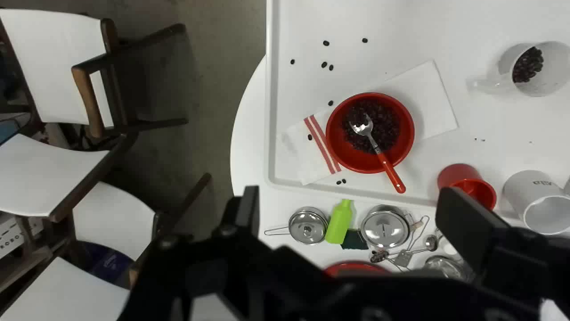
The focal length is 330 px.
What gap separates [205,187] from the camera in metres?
1.867

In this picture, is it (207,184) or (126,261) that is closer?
(126,261)

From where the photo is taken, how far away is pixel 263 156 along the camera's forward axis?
775 mm

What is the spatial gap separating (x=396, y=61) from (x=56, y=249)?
162.0cm

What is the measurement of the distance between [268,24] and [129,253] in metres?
1.256

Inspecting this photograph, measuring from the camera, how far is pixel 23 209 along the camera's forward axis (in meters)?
1.096

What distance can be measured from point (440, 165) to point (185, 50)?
1.305 meters

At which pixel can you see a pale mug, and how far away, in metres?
(552, 69), 0.561 metres

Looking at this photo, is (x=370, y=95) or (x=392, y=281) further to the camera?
(x=370, y=95)

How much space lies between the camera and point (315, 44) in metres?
0.649

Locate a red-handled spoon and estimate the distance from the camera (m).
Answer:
[388, 170], 0.635 m

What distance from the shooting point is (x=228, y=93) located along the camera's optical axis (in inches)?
63.19

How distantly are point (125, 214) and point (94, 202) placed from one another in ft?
0.487

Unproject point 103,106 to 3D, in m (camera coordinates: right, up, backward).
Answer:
(-0.607, 0.180, -1.096)

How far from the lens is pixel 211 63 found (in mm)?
1559

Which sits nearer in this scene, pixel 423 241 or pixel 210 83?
pixel 423 241

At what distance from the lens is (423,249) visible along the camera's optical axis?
2.514ft

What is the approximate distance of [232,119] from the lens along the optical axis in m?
1.654

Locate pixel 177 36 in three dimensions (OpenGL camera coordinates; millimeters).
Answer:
(-506, 586, -1547)
